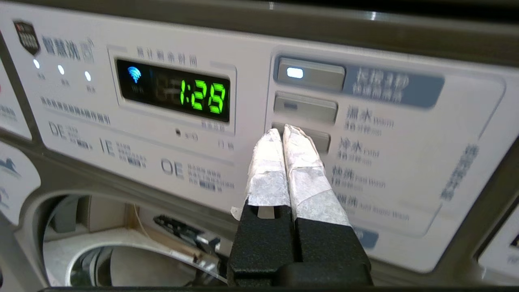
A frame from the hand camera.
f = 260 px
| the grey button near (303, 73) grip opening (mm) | 11 |
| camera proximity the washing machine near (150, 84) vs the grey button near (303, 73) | grey button |
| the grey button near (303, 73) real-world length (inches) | 1.2 |
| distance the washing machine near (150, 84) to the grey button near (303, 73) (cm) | 8.9 |
